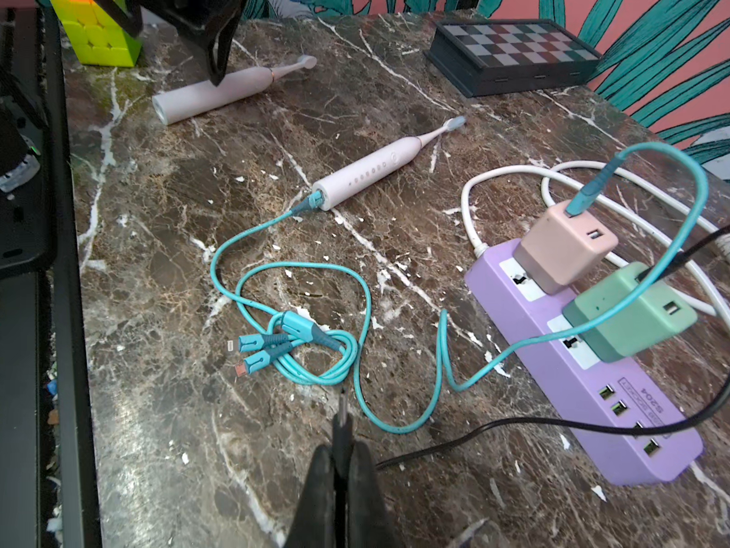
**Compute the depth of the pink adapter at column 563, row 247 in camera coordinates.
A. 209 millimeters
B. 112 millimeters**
A. 209 millimeters

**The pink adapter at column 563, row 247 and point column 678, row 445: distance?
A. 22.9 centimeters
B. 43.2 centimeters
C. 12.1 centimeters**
C. 12.1 centimeters

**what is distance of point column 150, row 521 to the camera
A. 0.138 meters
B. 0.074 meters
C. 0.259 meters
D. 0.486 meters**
A. 0.138 meters

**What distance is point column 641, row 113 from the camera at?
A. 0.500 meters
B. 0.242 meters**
A. 0.500 meters

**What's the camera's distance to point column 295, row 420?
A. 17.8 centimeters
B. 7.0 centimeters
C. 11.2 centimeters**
A. 17.8 centimeters

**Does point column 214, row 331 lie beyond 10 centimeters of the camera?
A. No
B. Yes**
B. Yes

